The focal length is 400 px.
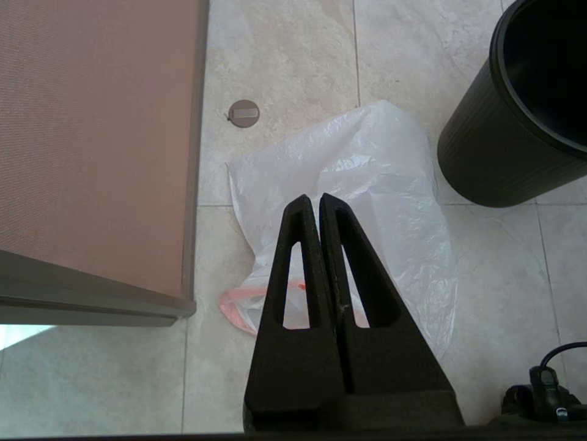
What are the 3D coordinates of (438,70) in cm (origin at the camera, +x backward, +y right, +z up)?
(-82.6, 29.2, 30.4)

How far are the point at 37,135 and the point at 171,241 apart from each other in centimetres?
31.3

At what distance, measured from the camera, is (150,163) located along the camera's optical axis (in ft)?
1.596

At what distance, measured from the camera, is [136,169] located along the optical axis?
1.443ft

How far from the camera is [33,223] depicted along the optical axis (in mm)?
256

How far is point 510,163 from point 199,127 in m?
0.517

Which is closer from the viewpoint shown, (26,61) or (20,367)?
(26,61)

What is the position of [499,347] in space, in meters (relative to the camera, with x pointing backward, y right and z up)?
(-0.663, 0.337, -0.208)

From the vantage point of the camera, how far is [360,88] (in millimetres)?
799

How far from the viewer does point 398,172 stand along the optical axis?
1.901ft

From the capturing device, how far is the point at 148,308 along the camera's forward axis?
437 mm

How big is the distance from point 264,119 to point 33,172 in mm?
555

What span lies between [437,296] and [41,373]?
24.66 inches

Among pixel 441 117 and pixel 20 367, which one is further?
pixel 441 117

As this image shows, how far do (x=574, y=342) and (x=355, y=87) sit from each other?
58.6 centimetres

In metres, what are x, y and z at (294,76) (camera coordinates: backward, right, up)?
(-0.803, -0.001, 0.285)

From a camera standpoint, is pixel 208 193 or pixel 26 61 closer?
pixel 26 61

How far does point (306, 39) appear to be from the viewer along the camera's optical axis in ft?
2.714

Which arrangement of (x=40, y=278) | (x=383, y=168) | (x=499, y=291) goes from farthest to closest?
(x=499, y=291)
(x=383, y=168)
(x=40, y=278)

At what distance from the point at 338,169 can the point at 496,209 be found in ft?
1.096

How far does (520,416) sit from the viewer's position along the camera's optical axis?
1.769 ft

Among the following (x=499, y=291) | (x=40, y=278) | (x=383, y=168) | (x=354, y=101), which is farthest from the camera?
(x=354, y=101)

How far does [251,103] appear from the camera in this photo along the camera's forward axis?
785 mm
